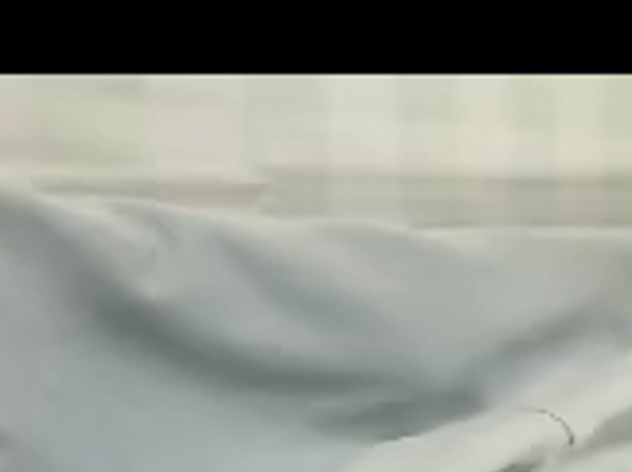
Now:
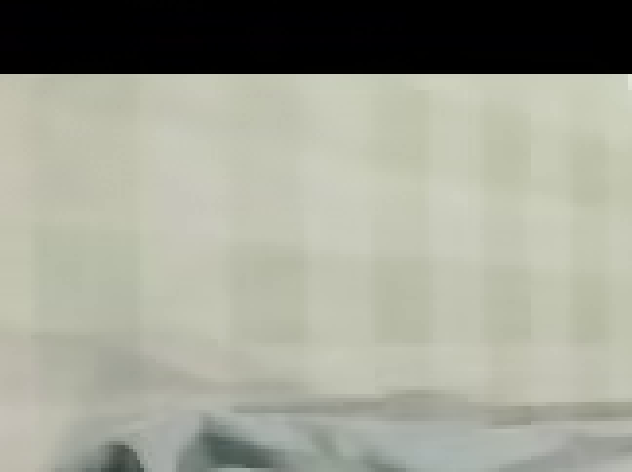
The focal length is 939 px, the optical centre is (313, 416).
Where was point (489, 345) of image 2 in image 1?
[405, 130]
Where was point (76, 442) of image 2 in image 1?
out of view
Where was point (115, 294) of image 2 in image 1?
out of view
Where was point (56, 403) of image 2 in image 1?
out of view
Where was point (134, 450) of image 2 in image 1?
out of view
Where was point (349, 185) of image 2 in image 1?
out of view
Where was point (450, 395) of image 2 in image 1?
[353, 191]
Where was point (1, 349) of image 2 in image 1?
out of view
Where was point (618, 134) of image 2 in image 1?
out of view
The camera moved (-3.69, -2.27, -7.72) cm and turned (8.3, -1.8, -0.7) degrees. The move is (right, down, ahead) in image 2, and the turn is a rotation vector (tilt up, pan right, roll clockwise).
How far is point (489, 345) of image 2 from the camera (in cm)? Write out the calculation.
Match in image 1: (405, 130)
Lens distortion: small
Without the rotation = (405, 130) rotated by (-8.3, 1.8, 0.7) degrees = (434, 274)
Shift in y = 274 - 345 = -71 px
Pixels from centre = 274 - 416 = -142 px
Depth = (focal length × move down - pixels from centre × move ahead) / shift = (939 × (-2.27) - (-142) × (-7.72)) / (-71) = (-2131.53 - 1096.24) / (-71) = -3227.77 / (-71) = 45.5 cm
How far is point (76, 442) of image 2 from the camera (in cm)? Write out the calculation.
Match in image 1: out of view, so can't triangulate
Estimated depth ≈ 30.2 cm
